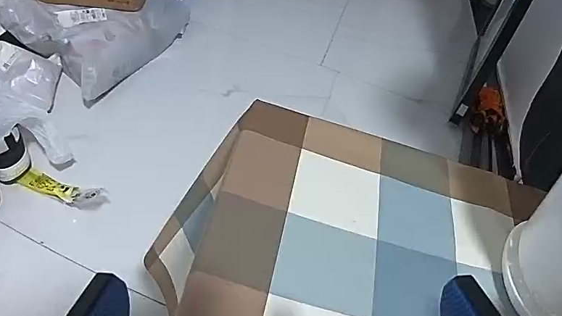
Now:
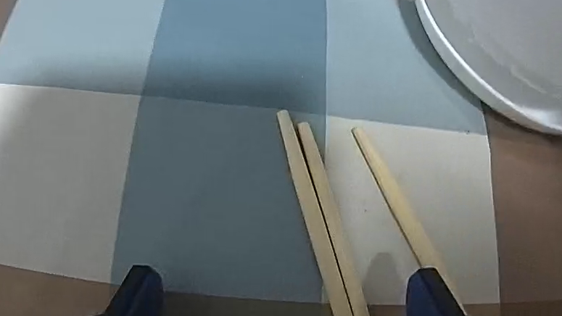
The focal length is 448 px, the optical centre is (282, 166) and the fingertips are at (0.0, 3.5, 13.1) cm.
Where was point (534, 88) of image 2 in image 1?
out of view
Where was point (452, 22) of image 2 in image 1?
[524, 288]
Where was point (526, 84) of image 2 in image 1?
out of view
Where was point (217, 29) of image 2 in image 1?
[406, 288]
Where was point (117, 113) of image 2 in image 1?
out of view
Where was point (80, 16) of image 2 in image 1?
[327, 264]
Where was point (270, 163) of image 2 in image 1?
out of view
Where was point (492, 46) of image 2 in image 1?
[545, 305]
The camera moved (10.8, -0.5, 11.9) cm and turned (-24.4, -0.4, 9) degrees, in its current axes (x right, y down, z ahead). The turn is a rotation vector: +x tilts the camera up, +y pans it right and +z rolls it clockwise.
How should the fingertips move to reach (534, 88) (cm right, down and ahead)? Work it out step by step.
In image 1: out of view, so can't triangulate
Depth by eye ≈ 14.2 cm
Right of the camera ≈ 9.1 cm
Down from the camera ≈ -2.8 cm
Offset = (right, down, depth) - fingertips = (9.1, -2.8, 14.2) - (0.0, 3.5, 13.1) = (9.1, -6.3, 1.1) cm
Between the fingers? no
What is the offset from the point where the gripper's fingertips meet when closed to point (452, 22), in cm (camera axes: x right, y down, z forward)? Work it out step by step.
In image 1: (524, 288)
Lens distortion: too large to triangulate
Depth by eye ≈ 15.1 cm
Right of the camera ≈ 6.3 cm
Down from the camera ≈ -5.3 cm
Offset = (right, down, depth) - fingertips = (6.3, -5.3, 15.1) - (0.0, 3.5, 13.1) = (6.3, -8.8, 2.0) cm
Between the fingers? no
